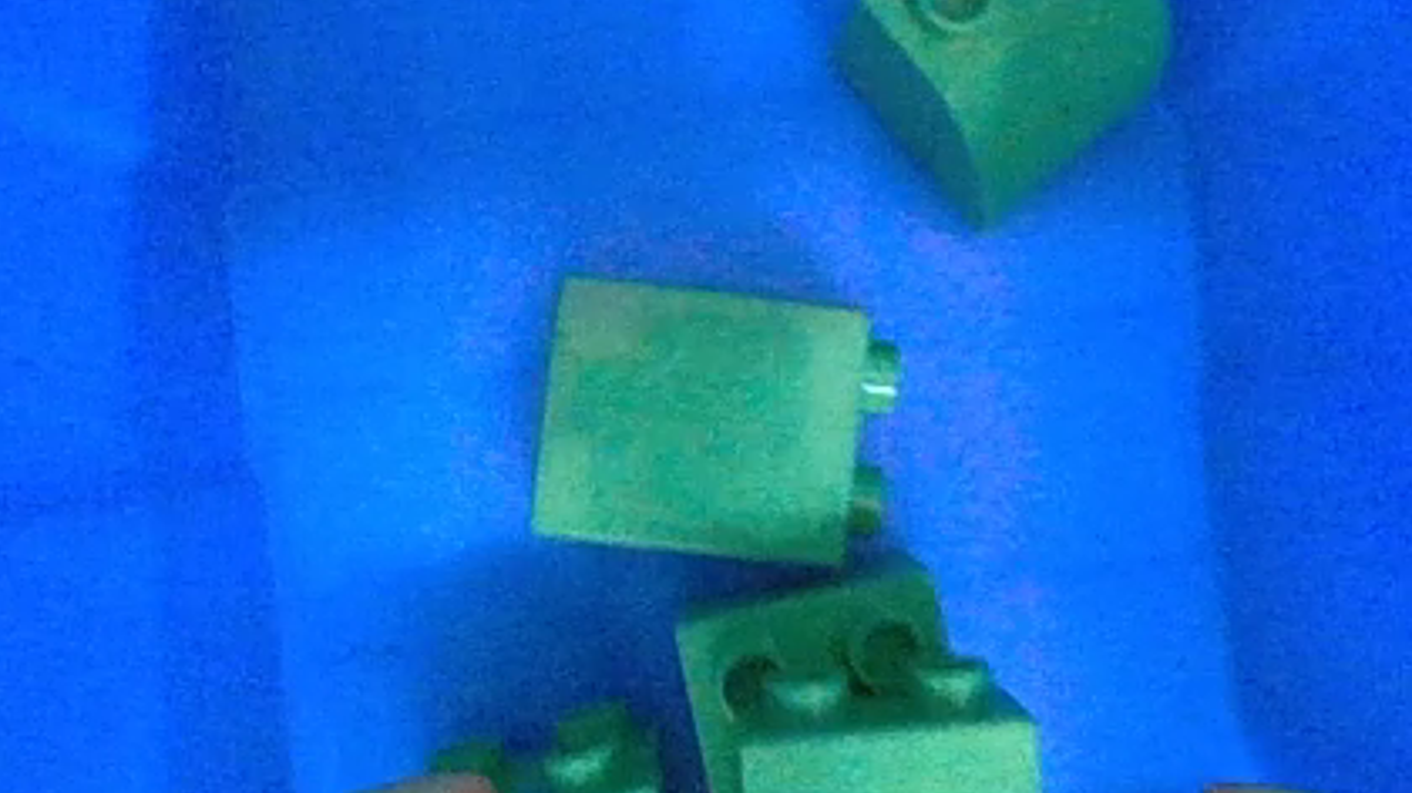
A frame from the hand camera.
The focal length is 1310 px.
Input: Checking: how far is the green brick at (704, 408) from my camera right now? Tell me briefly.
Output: In this image, the depth of the green brick at (704, 408) is roughly 15.6 cm.
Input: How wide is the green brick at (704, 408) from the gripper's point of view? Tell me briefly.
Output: The estimated width of the green brick at (704, 408) is 3.7 cm.
